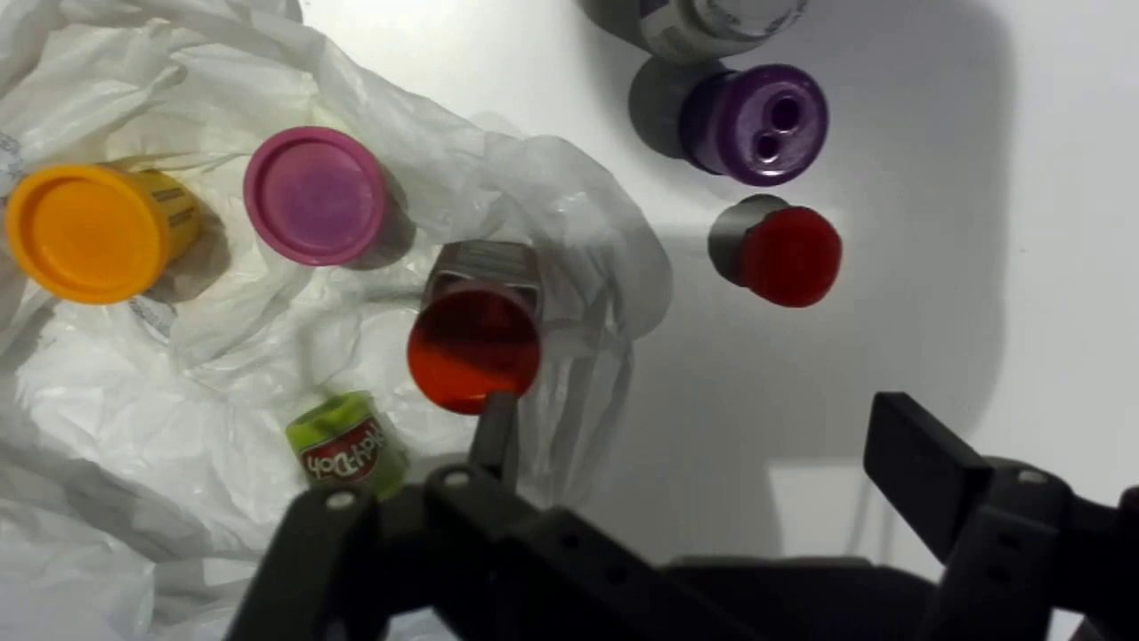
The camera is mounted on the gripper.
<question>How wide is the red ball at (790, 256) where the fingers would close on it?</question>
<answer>1.7 inches.</answer>
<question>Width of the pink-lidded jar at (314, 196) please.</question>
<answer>2.0 inches.</answer>
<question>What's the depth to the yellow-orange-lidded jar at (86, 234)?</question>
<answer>9.4 inches.</answer>
